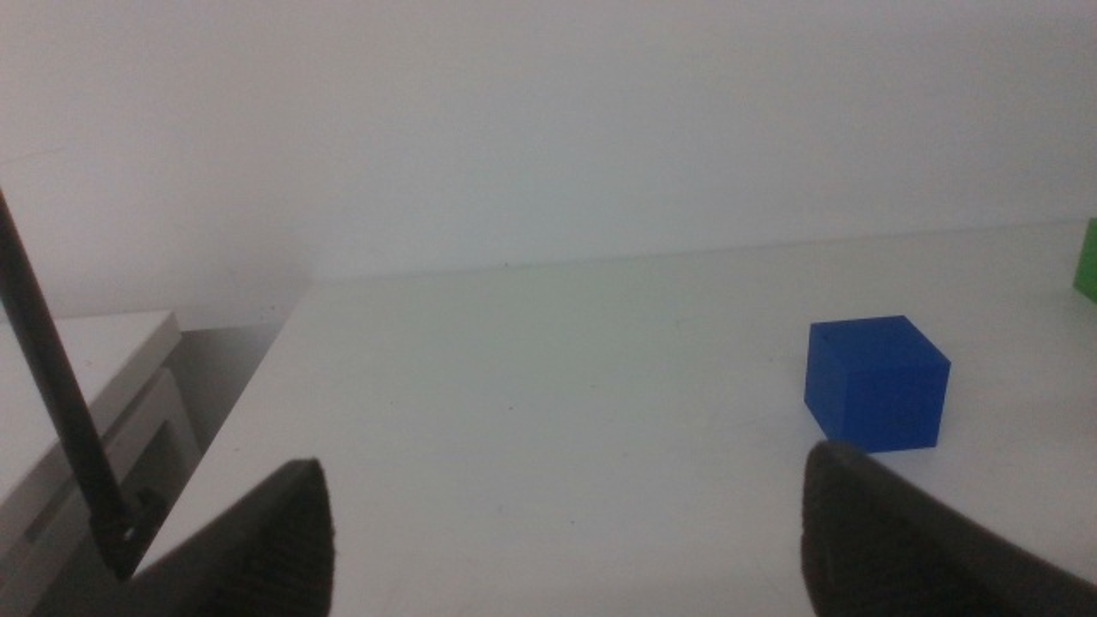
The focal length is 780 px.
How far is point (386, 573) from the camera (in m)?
0.35
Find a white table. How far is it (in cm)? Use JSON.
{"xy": [516, 448], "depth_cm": 43.0}
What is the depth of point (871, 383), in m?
0.38
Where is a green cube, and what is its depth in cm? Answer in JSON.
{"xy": [1089, 263], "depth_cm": 52.7}
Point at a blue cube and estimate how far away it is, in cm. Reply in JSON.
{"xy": [875, 381], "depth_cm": 37.4}
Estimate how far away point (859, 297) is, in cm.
55.6
